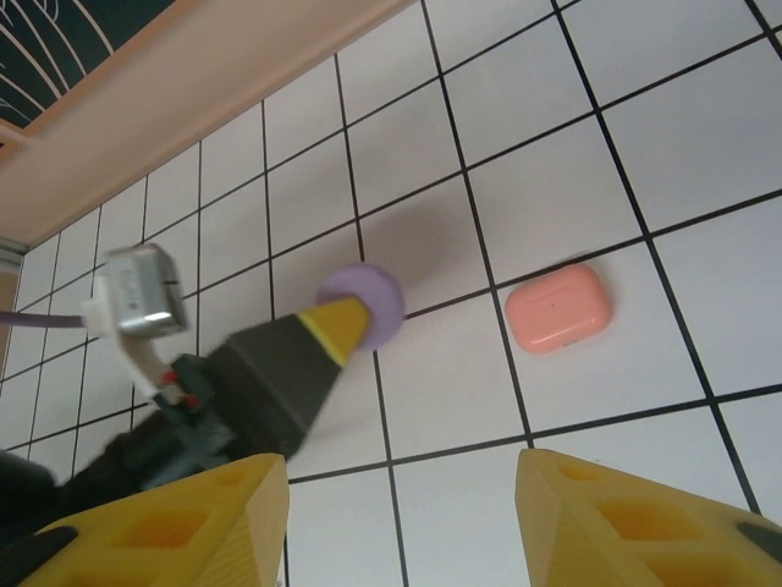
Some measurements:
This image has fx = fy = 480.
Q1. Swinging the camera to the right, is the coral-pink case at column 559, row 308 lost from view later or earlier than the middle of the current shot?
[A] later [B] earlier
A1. A

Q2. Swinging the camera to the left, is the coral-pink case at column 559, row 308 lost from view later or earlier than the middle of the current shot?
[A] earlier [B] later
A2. A

